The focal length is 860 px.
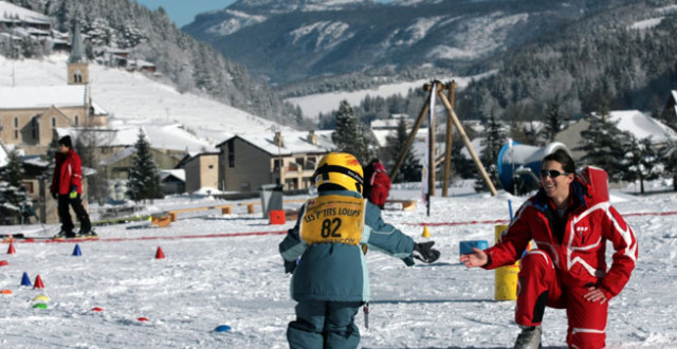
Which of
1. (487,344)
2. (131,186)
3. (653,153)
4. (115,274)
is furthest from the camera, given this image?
(131,186)

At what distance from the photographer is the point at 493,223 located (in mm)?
18516

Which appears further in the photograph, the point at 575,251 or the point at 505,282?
the point at 505,282

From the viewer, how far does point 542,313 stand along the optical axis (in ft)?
18.3

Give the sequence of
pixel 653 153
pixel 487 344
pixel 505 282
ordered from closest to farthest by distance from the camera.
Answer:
pixel 487 344 < pixel 505 282 < pixel 653 153

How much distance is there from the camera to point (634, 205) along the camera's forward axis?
70.6 ft

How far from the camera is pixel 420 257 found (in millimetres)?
5699

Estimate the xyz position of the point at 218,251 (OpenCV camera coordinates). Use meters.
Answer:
(-2.14, 1.37, 15.32)

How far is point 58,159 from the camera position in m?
16.0

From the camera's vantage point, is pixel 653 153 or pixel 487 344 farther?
pixel 653 153

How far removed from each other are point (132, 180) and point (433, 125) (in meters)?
55.1

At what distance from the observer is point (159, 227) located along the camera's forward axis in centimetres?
2169

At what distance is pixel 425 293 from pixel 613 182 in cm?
4995

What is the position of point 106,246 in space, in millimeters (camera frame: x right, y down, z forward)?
(-4392, 1371, 16250)

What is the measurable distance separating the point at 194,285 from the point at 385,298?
10.3ft

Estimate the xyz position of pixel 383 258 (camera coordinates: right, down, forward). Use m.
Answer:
(0.68, 1.27, 12.94)

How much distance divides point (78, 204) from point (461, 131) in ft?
57.5

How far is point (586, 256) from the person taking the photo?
5.64m

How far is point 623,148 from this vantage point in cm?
5478

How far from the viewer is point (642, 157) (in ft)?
175

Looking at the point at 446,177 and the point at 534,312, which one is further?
the point at 446,177

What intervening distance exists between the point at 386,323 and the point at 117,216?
114 feet

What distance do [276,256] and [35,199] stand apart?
4890cm
